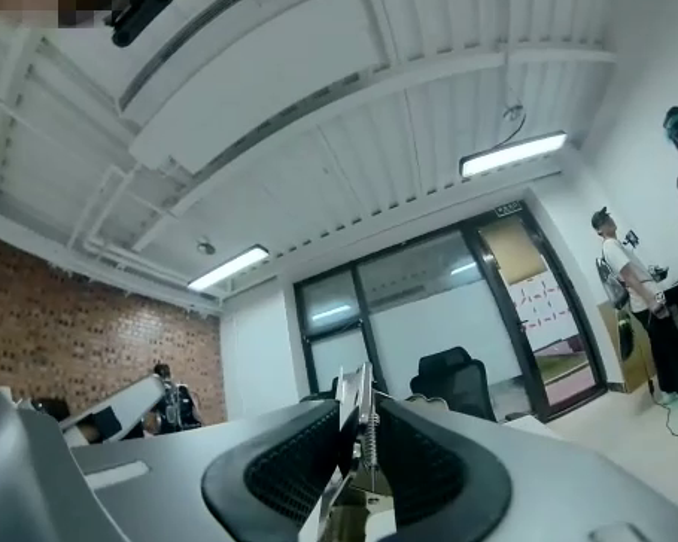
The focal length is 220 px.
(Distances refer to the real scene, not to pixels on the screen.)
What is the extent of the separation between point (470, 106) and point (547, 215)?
5.336 feet

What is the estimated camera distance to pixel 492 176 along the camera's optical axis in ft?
7.933

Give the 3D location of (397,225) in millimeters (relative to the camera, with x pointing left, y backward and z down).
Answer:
(-719, -2740, -577)

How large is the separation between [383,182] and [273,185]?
116.6cm

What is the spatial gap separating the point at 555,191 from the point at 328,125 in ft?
9.312

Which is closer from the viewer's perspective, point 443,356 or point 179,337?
point 443,356

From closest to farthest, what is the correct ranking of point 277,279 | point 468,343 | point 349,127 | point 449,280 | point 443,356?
point 443,356 → point 349,127 → point 468,343 → point 449,280 → point 277,279

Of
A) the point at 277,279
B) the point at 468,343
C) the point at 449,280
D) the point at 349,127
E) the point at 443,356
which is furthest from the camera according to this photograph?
the point at 277,279

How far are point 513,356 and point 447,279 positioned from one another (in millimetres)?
1224

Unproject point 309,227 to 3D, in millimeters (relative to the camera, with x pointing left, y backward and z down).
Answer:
(379, -2845, -559)

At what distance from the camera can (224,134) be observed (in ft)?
4.249

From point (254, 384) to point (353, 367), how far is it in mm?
1399

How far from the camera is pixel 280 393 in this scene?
2.549 meters

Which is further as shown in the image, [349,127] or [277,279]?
[277,279]

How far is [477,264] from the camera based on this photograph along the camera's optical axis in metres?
2.559

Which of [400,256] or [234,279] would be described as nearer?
[400,256]

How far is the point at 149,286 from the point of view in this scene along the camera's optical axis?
2.538 metres

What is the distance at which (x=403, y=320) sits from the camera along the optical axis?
266.8 cm

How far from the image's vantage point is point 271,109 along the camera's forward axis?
123.2 cm

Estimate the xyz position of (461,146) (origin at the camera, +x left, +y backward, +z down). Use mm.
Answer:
(-1257, -2048, -1348)

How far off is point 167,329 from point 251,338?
116.8cm

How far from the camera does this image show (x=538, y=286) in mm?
2107

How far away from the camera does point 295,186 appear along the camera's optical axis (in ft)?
7.362
